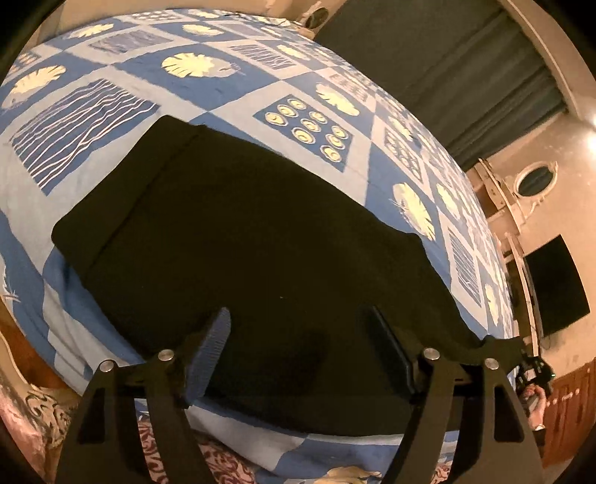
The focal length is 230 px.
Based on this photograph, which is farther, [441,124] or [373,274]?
[441,124]

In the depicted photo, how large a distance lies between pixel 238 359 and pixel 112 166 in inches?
7.08

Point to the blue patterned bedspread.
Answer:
(112, 123)

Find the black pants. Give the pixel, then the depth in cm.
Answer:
(238, 231), 14.8 cm

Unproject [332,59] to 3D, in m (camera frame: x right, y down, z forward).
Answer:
(0.169, -0.958, 0.850)

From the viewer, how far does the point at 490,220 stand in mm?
1736

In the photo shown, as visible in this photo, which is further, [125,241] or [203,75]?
[203,75]

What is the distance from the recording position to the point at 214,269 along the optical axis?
0.13 meters

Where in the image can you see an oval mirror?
[534,182]

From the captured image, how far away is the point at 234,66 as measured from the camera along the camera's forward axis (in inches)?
12.37

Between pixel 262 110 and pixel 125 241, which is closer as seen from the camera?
pixel 125 241

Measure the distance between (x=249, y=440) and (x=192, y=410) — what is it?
0.140ft

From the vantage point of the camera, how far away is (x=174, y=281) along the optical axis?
4.64 inches

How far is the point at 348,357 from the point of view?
146 mm

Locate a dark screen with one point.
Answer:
(556, 283)

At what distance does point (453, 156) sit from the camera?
7.960 ft

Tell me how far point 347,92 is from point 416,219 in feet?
1.56

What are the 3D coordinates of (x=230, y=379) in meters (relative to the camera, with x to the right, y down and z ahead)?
(-0.040, 0.077, 0.115)

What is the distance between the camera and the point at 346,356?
14.5cm

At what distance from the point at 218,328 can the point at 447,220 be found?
1.894ft

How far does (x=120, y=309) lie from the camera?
9.6cm
